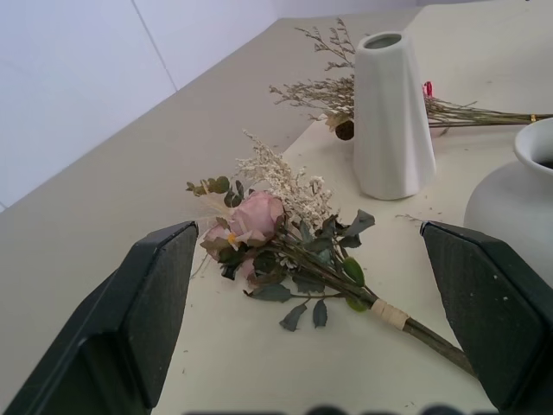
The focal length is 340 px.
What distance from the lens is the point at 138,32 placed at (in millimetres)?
664

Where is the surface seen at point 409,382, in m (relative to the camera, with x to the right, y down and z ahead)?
(0.087, 0.113, 0.220)

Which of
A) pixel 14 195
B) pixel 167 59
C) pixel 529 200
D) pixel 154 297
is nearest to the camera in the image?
pixel 154 297

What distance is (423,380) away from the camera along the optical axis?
0.218 m

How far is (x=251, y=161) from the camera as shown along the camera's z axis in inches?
13.01

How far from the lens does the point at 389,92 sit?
0.895ft

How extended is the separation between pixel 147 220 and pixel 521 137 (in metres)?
0.396

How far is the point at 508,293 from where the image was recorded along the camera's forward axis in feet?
0.215

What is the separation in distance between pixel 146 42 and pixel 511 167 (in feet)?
2.337

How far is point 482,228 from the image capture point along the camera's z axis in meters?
0.172

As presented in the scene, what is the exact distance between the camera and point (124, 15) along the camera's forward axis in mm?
634

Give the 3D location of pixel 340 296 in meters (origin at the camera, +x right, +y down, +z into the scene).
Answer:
(0.050, 0.070, 0.270)

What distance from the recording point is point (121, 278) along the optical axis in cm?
6.8

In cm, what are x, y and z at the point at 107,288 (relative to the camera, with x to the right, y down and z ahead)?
(-3.3, 1.6, 6.6)

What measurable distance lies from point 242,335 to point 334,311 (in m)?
0.078

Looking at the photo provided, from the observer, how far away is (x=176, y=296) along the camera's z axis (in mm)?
85

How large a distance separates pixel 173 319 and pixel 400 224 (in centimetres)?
27.4

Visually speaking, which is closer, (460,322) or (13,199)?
(460,322)

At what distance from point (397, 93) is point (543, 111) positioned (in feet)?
0.726

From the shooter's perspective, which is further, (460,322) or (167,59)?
(167,59)

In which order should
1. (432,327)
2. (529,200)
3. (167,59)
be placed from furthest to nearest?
(167,59)
(432,327)
(529,200)

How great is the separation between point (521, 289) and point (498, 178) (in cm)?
12.9
